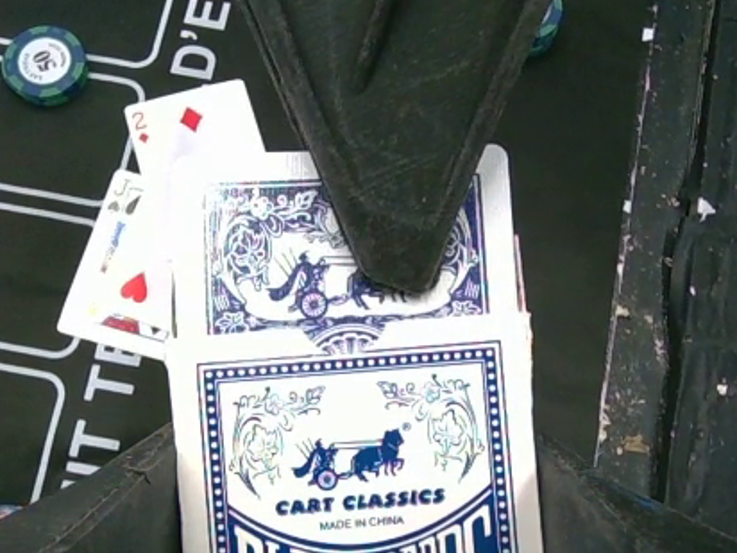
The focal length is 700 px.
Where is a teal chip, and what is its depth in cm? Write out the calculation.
Position in the image: (47, 61)
Endpoints: (17, 94), (76, 36)
Apparent size = √((76 − 17)² + (94 − 36)²) = 83 px
Actual size ≈ 4.2 cm
Depth = focal length × actual size / apparent size = 700 × 4.2 / 83 = 35.4 cm
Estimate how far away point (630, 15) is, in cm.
38.8
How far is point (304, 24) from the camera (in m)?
0.110
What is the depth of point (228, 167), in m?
0.131
